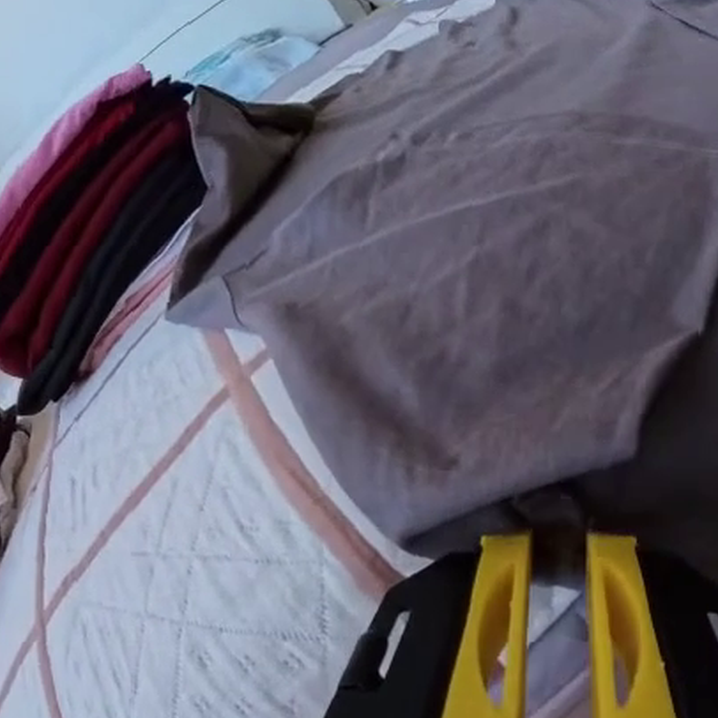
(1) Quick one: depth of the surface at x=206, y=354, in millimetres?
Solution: 313
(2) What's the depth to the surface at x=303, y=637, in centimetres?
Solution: 17.4
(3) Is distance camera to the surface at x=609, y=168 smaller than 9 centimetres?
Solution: nope
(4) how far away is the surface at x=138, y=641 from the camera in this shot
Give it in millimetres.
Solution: 205
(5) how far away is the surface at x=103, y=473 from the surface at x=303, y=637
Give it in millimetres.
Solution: 206
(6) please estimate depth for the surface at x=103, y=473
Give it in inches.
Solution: 12.4
